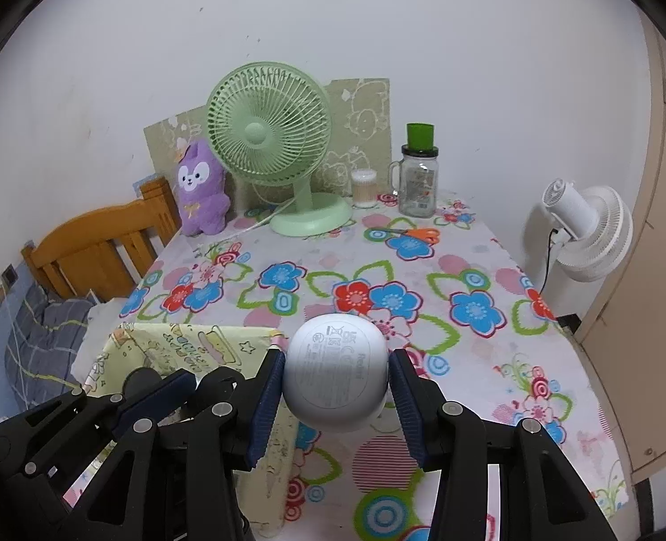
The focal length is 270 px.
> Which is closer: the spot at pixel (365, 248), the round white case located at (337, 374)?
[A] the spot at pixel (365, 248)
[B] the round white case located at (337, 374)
[B] the round white case located at (337, 374)
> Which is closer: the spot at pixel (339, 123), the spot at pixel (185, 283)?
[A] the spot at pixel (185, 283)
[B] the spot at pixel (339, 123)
[A] the spot at pixel (185, 283)
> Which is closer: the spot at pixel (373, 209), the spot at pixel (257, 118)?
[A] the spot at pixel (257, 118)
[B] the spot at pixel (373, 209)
[A] the spot at pixel (257, 118)
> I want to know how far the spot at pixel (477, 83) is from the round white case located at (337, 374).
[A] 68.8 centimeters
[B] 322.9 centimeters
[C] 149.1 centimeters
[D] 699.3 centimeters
[A] 68.8 centimeters
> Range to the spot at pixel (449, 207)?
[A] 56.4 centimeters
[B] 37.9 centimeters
[A] 56.4 centimeters
